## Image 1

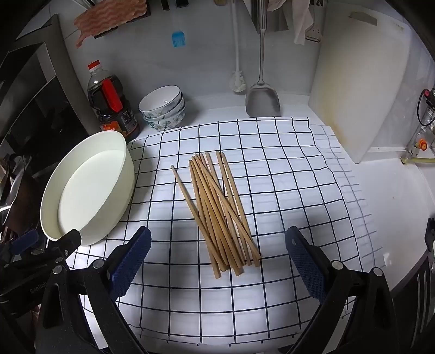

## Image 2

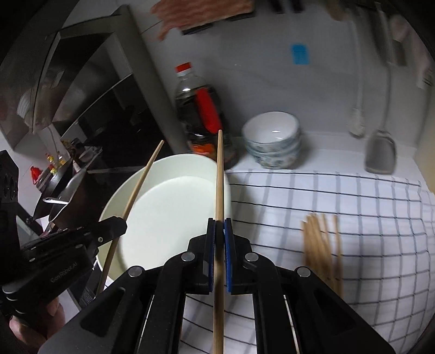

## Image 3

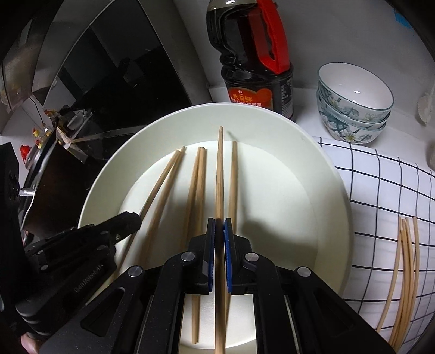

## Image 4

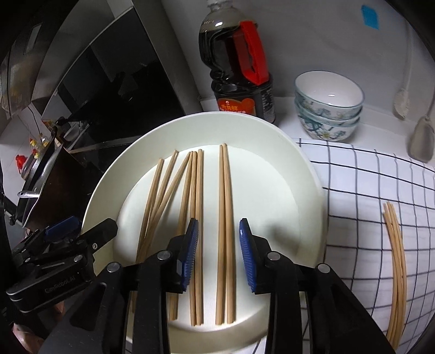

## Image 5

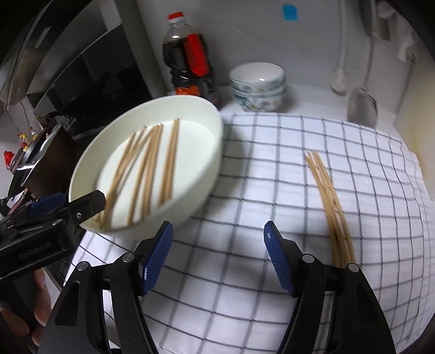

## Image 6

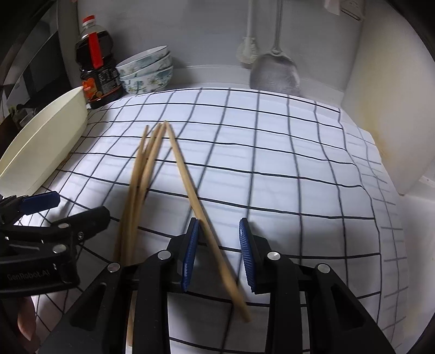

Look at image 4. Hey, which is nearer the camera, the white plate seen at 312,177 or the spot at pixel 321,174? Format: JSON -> {"result": "white plate seen at 312,177"}
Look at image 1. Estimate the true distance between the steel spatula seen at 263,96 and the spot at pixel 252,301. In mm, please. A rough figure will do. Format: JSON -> {"result_mm": 432}
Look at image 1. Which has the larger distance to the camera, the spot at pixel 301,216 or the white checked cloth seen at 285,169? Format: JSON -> {"result": "white checked cloth seen at 285,169"}
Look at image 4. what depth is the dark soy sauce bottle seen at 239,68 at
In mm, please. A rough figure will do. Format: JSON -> {"result_mm": 192}
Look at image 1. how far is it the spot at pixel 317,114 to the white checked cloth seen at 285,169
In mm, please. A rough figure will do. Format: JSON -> {"result_mm": 284}
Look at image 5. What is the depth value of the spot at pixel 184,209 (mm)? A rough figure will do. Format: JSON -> {"result_mm": 185}
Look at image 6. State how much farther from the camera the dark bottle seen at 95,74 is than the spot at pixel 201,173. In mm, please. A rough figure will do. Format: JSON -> {"result_mm": 72}
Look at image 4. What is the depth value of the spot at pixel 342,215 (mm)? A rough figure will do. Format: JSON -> {"result_mm": 171}
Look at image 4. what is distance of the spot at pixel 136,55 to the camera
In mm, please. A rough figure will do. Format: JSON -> {"result_mm": 200}
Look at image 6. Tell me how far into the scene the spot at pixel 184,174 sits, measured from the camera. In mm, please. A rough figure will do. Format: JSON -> {"result_mm": 159}
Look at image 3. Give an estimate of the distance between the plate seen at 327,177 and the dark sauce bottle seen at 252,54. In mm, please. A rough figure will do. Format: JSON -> {"result_mm": 157}
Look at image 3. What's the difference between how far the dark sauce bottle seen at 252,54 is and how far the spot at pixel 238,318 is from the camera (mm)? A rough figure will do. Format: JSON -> {"result_mm": 29}
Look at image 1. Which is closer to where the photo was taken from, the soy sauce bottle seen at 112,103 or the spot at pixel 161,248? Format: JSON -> {"result": "spot at pixel 161,248"}
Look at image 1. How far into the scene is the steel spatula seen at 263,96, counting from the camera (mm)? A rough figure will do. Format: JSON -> {"result_mm": 368}
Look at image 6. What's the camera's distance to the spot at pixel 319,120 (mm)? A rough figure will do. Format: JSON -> {"result_mm": 208}
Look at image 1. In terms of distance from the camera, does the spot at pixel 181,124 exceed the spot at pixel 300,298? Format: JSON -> {"result": true}
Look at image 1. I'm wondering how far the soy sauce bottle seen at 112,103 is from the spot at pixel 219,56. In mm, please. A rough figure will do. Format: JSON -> {"result_mm": 299}
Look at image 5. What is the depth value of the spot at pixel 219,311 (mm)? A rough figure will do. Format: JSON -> {"result_mm": 155}
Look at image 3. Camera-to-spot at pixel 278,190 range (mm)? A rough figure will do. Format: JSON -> {"result_mm": 172}
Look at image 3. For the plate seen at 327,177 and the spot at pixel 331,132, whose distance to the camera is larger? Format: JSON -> {"result": "spot at pixel 331,132"}
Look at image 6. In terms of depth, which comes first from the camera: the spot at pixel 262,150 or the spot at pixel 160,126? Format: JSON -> {"result": "spot at pixel 262,150"}
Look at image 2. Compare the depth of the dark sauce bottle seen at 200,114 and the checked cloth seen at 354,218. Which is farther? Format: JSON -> {"result": "dark sauce bottle"}
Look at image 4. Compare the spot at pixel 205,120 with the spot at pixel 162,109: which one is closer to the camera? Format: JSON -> {"result": "spot at pixel 205,120"}
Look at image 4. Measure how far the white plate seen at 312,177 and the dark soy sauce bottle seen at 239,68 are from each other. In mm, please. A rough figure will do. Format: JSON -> {"result_mm": 177}
